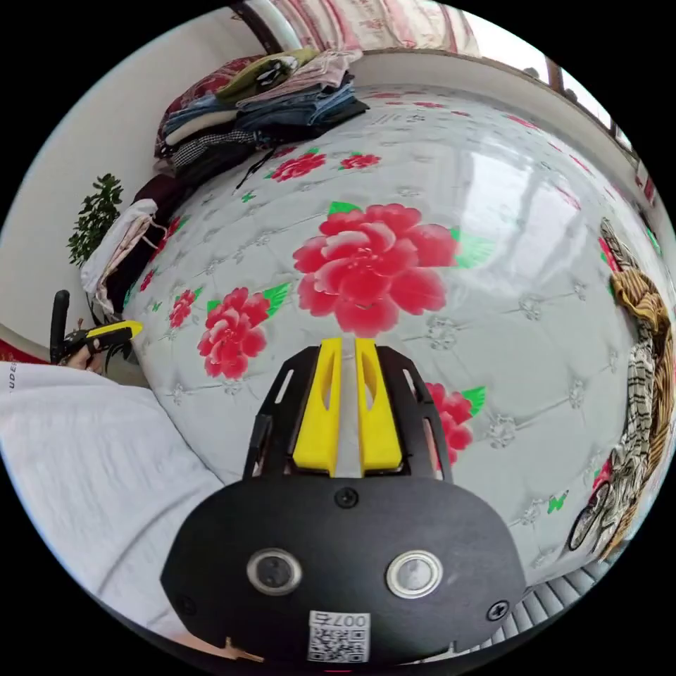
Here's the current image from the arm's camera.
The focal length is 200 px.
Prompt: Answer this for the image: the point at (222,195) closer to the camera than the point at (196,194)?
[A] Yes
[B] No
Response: A

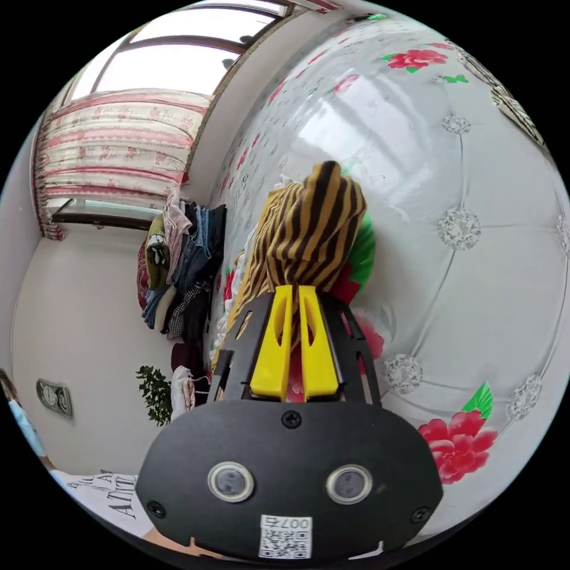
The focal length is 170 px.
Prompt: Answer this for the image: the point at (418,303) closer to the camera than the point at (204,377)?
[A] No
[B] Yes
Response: B

